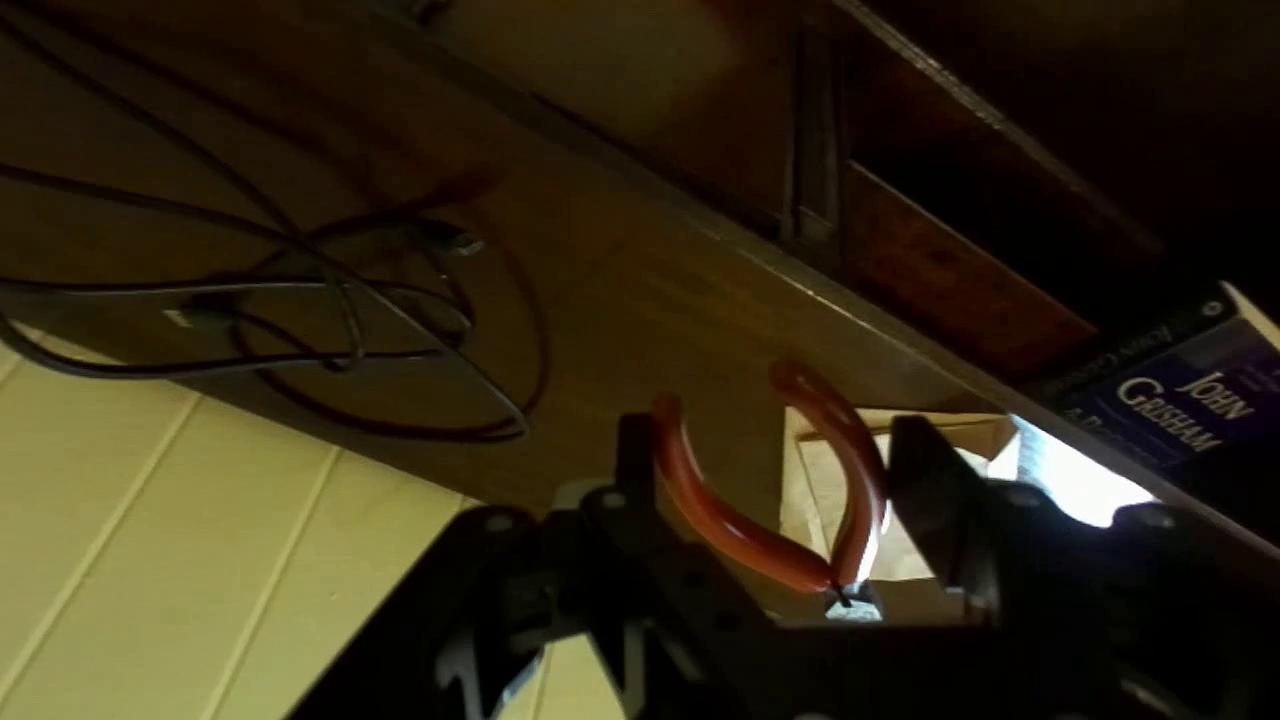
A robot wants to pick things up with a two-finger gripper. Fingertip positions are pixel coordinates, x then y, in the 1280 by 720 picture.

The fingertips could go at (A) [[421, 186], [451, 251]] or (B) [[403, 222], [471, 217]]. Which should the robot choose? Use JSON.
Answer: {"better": "A", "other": "too_narrow"}

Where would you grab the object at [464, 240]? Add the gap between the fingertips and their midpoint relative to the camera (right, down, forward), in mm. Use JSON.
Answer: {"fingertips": [[393, 169], [482, 268]], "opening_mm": 49, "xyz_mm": [-78, -54, 281]}

